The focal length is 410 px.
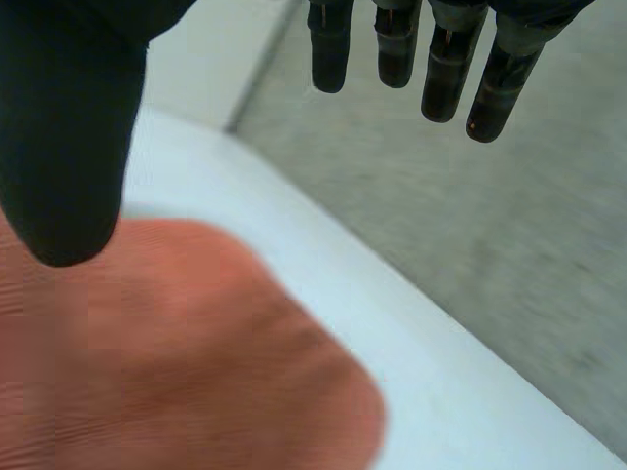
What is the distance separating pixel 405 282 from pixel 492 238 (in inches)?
5.76

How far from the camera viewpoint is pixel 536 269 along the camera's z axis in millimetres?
558

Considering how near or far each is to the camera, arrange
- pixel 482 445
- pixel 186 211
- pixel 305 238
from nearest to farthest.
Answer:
pixel 482 445, pixel 186 211, pixel 305 238

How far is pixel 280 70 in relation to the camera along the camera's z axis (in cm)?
84.2

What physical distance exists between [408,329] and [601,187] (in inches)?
12.34

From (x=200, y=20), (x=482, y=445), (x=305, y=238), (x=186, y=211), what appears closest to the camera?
(x=482, y=445)

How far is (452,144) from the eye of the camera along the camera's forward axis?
2.066ft

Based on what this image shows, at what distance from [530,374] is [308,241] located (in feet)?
1.18

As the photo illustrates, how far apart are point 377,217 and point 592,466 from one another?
0.43 meters

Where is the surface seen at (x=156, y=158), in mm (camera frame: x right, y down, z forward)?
(-209, -102, 537)

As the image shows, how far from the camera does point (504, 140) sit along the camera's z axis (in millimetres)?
586

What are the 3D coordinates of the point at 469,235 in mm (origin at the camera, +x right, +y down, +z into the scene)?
(237, 1, 611)

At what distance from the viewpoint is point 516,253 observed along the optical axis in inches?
22.56

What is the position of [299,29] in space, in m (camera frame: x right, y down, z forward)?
(-0.029, -0.421, 0.818)

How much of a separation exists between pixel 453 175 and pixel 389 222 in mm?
128

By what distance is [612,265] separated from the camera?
1.667 ft

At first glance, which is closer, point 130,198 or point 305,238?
point 130,198

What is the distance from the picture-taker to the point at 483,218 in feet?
1.97

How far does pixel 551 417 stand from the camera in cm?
49.3

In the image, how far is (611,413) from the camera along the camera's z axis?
1.656 ft

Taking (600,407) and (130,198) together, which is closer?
(130,198)

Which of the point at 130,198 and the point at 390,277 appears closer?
the point at 130,198

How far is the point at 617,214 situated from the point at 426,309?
272 mm
